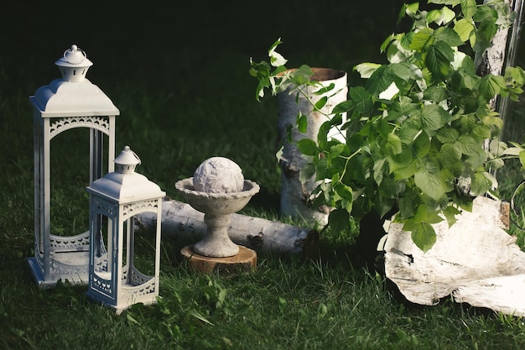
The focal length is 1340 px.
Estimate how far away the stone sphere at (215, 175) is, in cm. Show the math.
Opposite edges: (192, 178), (244, 178)
Real size ≈ 23.9 cm
Apparent size = 244 − 192 = 52 px
Distance from the camera = focal length × real size / apparent size = 1340 × 23.9 / 52 = 615.9 cm
